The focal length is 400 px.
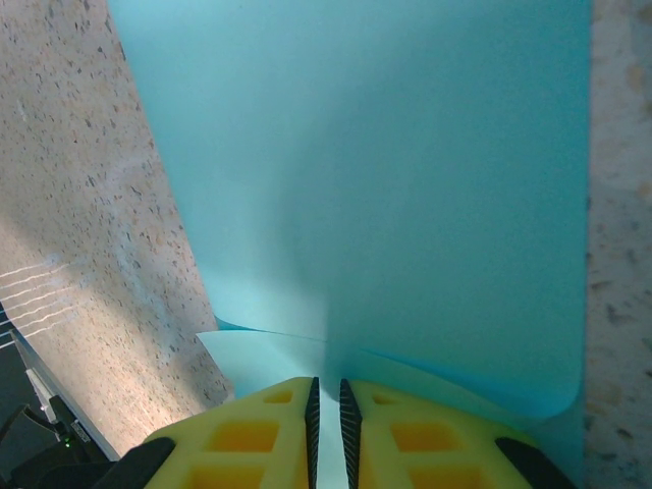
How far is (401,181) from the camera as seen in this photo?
0.064 meters

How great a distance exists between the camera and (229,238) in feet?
0.339

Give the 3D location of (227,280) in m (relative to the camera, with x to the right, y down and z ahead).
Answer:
(-0.028, 0.009, 0.112)

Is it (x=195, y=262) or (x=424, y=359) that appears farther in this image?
(x=195, y=262)

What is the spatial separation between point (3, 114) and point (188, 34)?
19.4cm

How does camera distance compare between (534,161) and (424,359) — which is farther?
(424,359)

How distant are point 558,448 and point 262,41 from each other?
86mm

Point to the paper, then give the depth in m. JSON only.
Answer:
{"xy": [387, 183], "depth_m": 0.066}

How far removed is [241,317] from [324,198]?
0.053m

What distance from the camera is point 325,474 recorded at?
11.4cm

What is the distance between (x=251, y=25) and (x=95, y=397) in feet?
1.146

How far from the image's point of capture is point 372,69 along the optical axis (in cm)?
6.1

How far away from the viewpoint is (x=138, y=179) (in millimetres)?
129

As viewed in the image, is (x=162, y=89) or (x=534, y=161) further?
(x=162, y=89)

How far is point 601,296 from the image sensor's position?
0.051 metres

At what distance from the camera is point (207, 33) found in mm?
82

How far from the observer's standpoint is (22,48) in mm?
158

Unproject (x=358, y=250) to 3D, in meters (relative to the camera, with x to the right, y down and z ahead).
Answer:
(0.006, 0.000, 0.076)
